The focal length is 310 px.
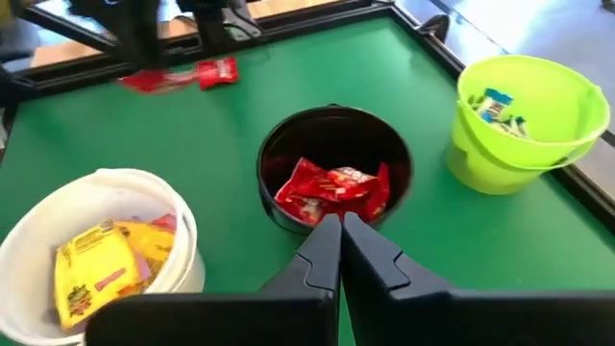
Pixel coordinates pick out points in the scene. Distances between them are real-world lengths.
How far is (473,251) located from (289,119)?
25.3 centimetres

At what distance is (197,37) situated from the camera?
24.05 inches

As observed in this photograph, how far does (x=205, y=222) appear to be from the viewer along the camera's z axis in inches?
15.13

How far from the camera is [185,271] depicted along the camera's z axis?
260 millimetres

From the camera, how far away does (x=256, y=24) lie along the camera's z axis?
615mm

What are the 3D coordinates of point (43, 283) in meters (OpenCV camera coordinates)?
(-0.234, 0.096, 0.266)

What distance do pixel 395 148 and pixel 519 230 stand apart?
192mm

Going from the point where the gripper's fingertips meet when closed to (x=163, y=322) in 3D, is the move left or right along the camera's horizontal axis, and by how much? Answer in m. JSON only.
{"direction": "left", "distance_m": 0.027}

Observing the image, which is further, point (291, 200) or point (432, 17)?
point (432, 17)

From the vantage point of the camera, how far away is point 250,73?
22.08 inches

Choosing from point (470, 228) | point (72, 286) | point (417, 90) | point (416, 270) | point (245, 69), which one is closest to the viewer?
point (416, 270)

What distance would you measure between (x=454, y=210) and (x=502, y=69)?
18.6cm

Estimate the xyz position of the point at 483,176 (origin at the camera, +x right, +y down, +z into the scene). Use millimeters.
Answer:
(201, 4, 367)

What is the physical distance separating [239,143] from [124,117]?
0.210 m

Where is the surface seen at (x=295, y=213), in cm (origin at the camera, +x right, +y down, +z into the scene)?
(-1.9, 4.2, 32.1)

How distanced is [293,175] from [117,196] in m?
0.177

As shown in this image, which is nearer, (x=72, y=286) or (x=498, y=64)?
(x=72, y=286)

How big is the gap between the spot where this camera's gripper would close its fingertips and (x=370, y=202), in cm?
20.1

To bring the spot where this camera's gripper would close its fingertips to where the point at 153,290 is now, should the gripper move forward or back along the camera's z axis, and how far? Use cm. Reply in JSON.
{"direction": "forward", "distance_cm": 12.3}

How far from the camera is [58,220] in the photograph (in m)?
0.281

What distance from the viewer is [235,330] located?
33 mm

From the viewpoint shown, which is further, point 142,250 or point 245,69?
point 245,69

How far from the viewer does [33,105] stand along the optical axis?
52.9cm

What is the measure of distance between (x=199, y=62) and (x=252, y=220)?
346mm

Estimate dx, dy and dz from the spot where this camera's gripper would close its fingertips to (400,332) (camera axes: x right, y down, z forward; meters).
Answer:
(0.004, 0.009, -0.056)

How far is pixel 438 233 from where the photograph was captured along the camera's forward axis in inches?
14.43

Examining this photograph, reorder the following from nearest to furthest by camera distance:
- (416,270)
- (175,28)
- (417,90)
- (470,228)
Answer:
(416,270) < (470,228) < (417,90) < (175,28)
